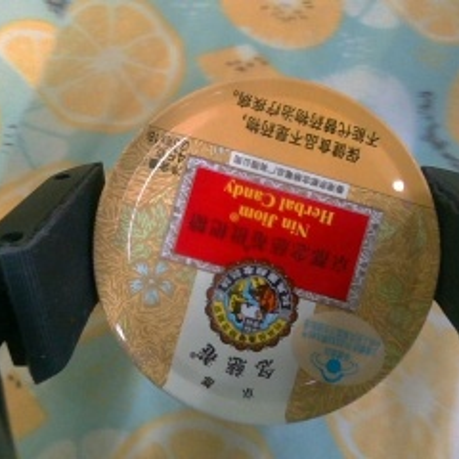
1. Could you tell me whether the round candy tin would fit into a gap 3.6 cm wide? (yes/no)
No.
